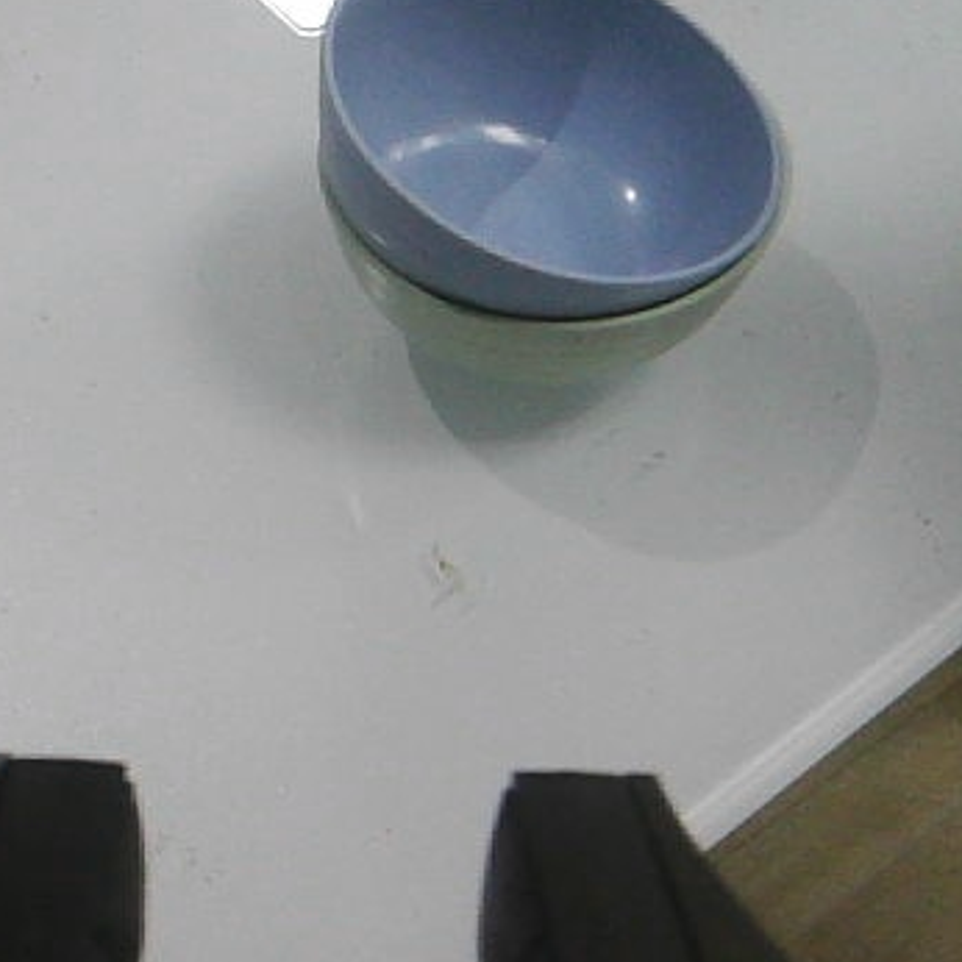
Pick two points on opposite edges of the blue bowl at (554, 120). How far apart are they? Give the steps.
Real span ≈ 13.2 cm
Edges: (323, 108), (779, 159)
Span in the image = √((779 − 323)² + (159 − 108)²) = 459 px
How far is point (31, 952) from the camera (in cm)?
9.0
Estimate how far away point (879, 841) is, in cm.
114.9
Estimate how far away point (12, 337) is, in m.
0.44
